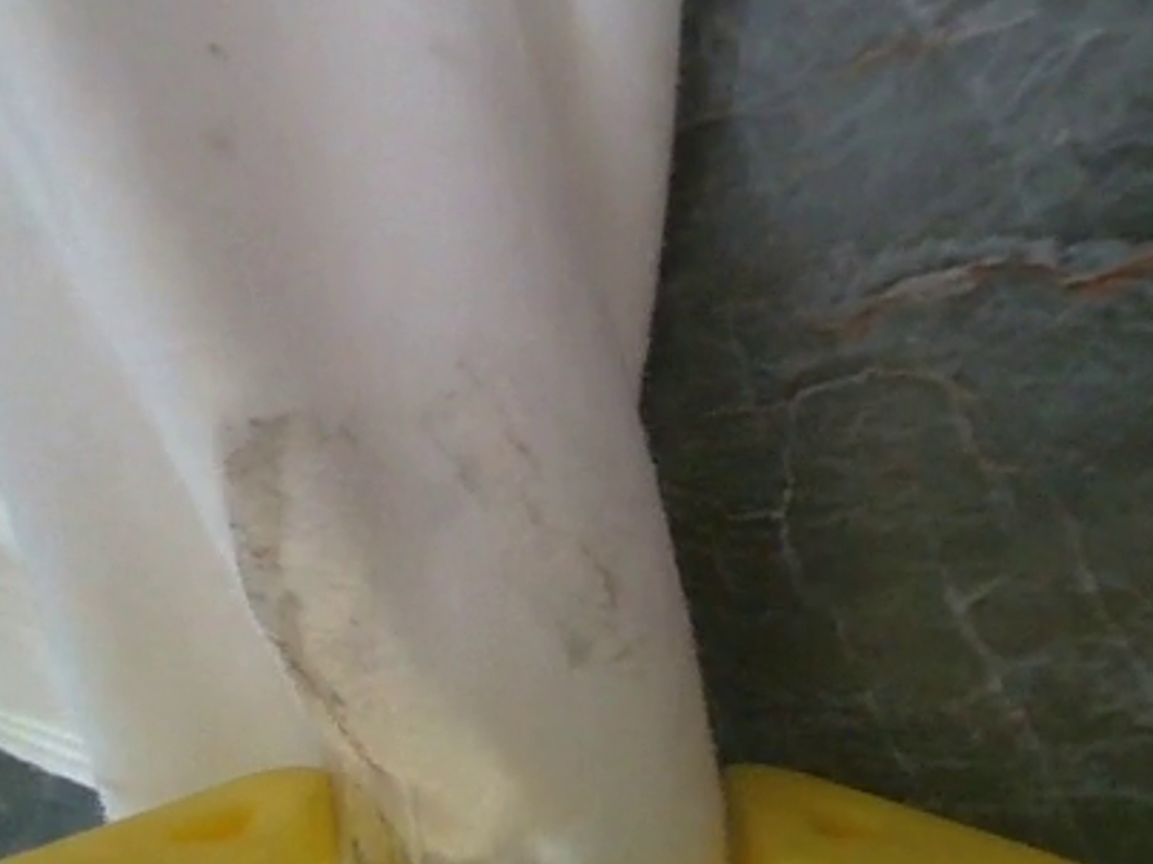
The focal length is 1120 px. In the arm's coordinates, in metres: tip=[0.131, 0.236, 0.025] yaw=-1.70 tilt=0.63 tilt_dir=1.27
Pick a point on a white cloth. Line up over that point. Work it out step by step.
White cloth: pixel (130, 121)
Spot straight below the gripper: (525, 817)
Gap right in the image: about -0.035 m
Gap up in the image: about 0.055 m
Image right, in the arm's axes = (cos(yaw), sin(yaw)) = (cos(-1.70), sin(-1.70)) = (-0.129, -0.992)
Image up, in the arm's axes = (-sin(yaw), cos(yaw)) = (0.992, -0.129)
Move = gap right * image right + gap up * image up = -0.035 * (-0.129, -0.992) + 0.055 * (0.992, -0.129) = (0.059, 0.028) m
Target = tip + move = (0.131, 0.236) + (0.059, 0.028) = (0.190, 0.264) m
Distance to move = sqrt(0.059^2 + 0.028^2) = 0.065 m
Already lined up (within 0.02 m)? 0.065 >= 0.02, so no
